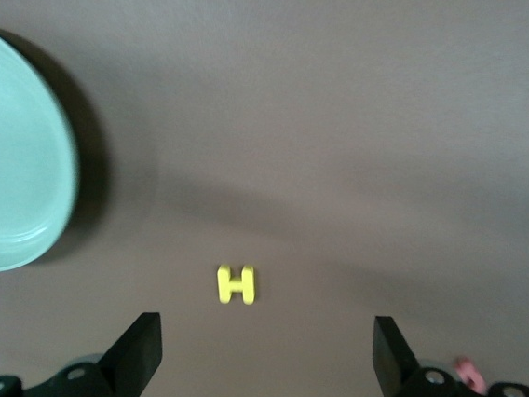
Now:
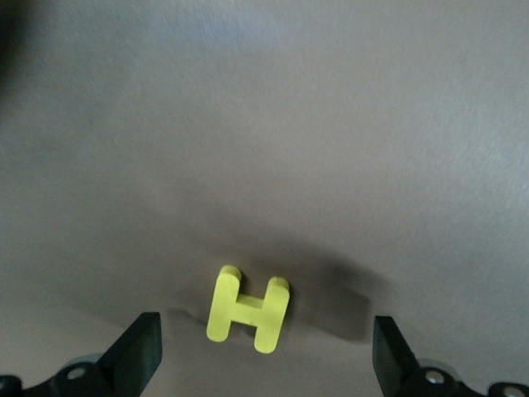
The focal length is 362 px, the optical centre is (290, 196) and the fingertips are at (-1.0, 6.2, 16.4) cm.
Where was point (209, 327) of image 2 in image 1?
[220, 296]
